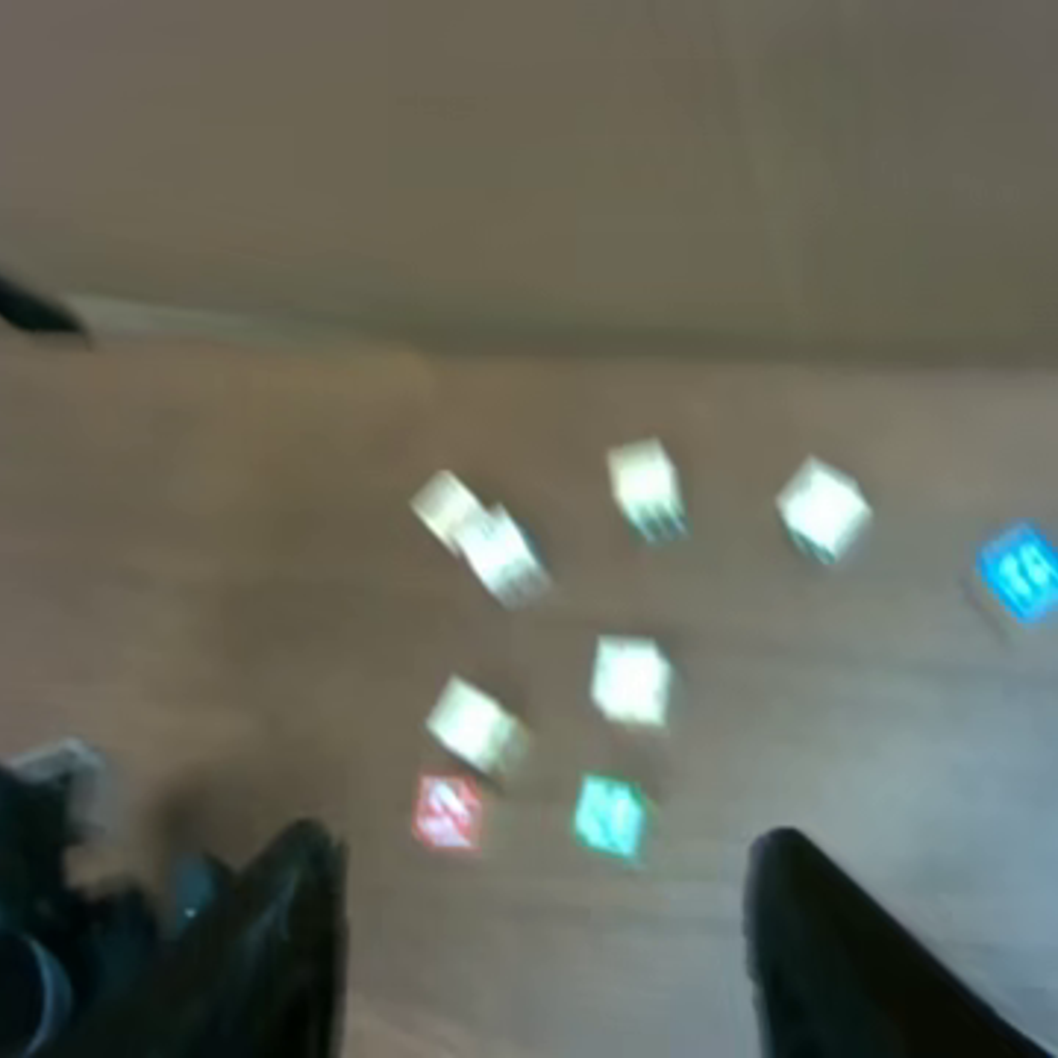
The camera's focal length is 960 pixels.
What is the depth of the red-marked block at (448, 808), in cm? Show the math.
Real size ~ 3.4 cm
Opposite edges: (448, 777), (448, 850)
Size in pixels = 850 - 777 = 73 px
Depth = focal length * real size / size in pixels = 960 * 3.4 / 73 = 44.7 cm
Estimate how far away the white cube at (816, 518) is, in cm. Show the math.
Real size ~ 3.9 cm
Opposite edges: (798, 542), (847, 480)
Size in pixels = sqrt((847 - 798)**2 + (542 - 480)**2) = 79 px
Depth = focal length * real size / size in pixels = 960 * 3.9 / 79 = 47.4 cm
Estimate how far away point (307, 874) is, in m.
0.082
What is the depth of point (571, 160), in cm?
44.2
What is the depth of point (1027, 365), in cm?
48.3
